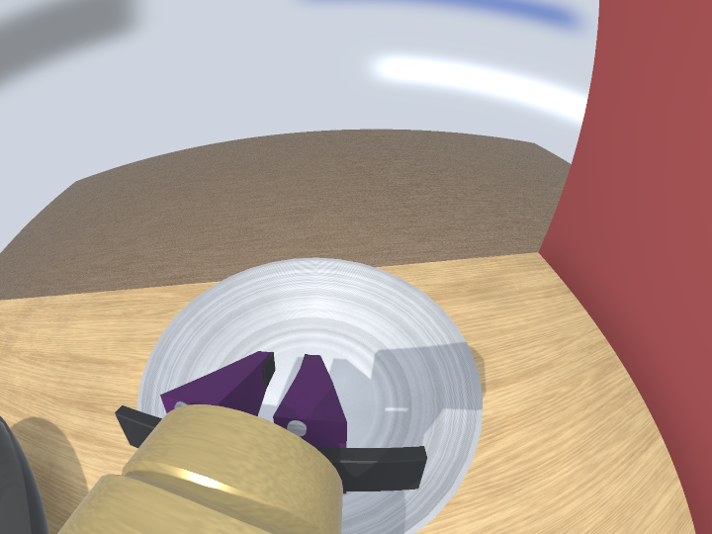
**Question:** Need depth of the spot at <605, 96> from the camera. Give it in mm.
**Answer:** 153 millimeters

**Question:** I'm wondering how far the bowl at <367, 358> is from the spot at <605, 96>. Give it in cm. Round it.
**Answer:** 31 centimeters

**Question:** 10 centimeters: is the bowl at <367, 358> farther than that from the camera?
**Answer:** Yes

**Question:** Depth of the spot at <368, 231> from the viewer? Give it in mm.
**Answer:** 1811 millimeters

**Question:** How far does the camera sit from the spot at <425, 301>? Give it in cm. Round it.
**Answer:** 17 centimeters

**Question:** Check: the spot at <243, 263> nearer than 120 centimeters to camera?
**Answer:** No

